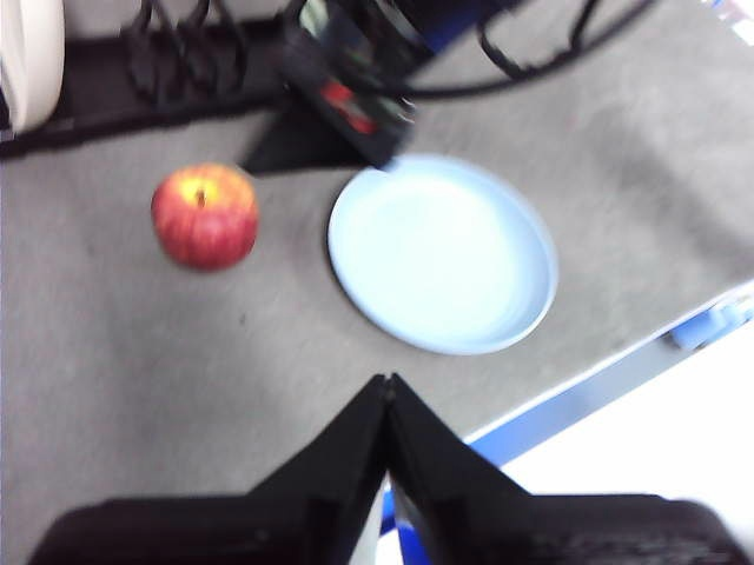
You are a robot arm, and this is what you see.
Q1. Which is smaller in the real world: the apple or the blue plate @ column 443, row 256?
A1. apple

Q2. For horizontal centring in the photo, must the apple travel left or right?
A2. right

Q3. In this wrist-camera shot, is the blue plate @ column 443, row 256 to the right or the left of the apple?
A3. right

